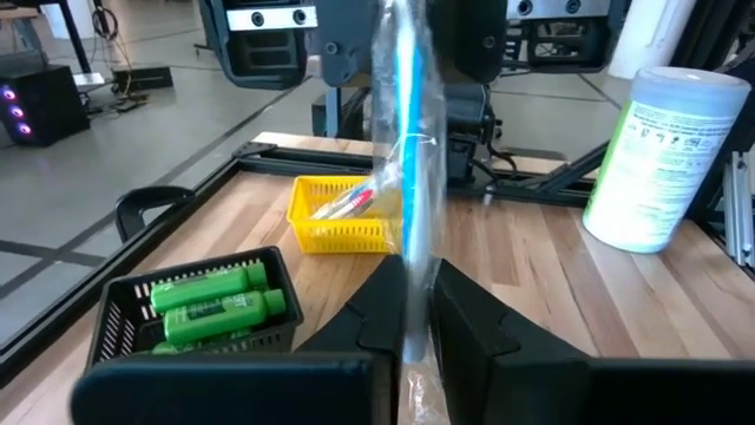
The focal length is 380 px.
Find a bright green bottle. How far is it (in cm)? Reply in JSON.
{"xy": [231, 313], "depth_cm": 32.2}
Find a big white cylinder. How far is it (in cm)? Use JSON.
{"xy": [682, 108], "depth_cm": 40.2}
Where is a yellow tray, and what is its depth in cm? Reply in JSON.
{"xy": [345, 235], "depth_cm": 45.2}
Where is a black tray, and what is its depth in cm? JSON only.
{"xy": [130, 324], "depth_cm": 34.9}
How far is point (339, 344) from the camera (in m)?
0.061
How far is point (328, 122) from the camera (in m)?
1.737
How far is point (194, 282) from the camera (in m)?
0.344
